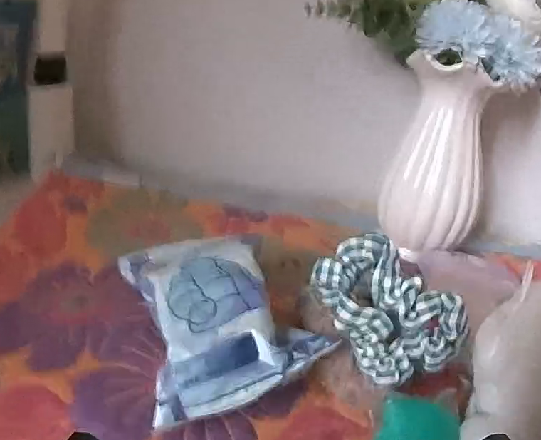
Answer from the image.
Now find how far pixel (243, 343) is from pixel (314, 426). (Unit: cm) Roughly 5.5 centimetres.
Along the camera's optical axis, how much farther is pixel (519, 137) than pixel (446, 197)? (Unit: cm) Roughly 10.2 centimetres farther from the camera.
Identify the one closer to the camera: pixel (243, 343) or pixel (21, 252). Pretty sure it's pixel (243, 343).
What is the depth value of pixel (317, 231)? (Unit: cm) I'd estimate 38.7 centimetres.
